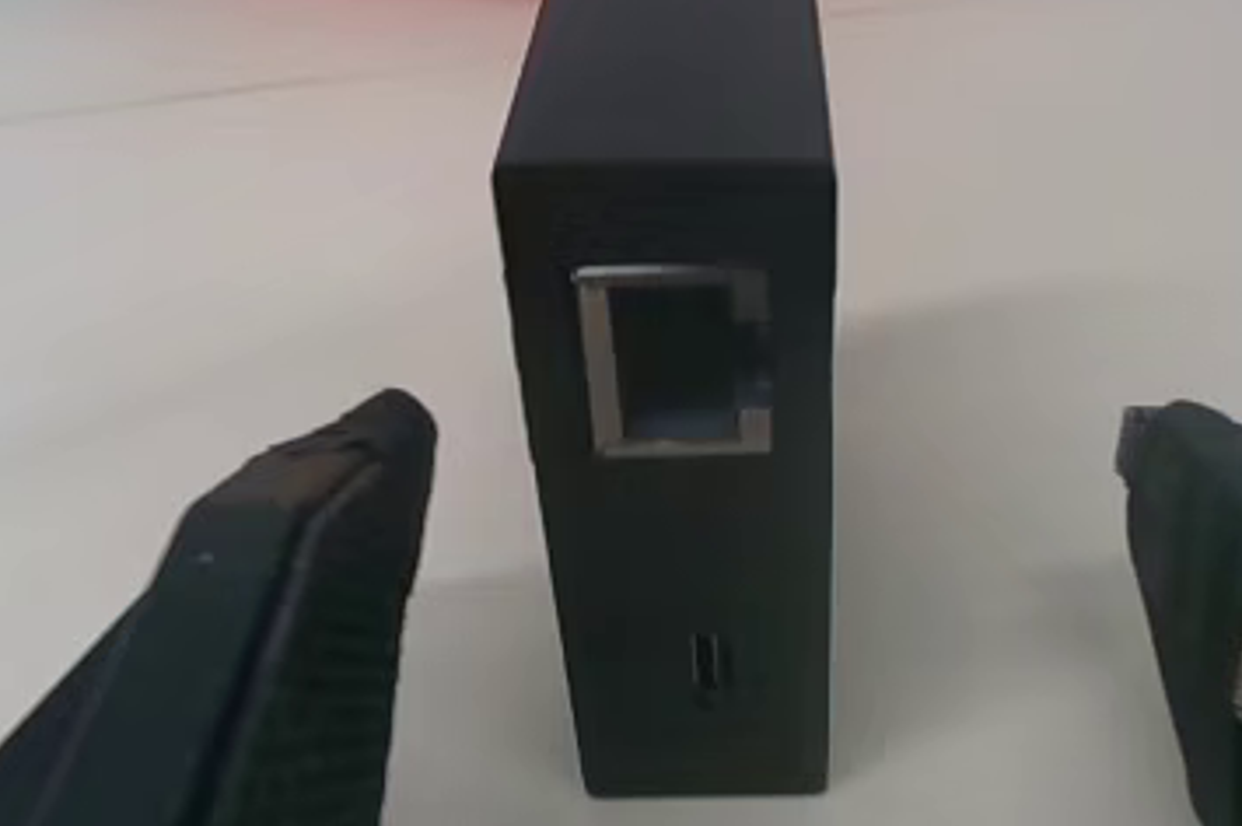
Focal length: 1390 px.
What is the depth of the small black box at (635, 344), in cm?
8.9
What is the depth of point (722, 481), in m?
0.091
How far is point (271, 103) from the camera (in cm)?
22.9
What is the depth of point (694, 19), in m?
0.101
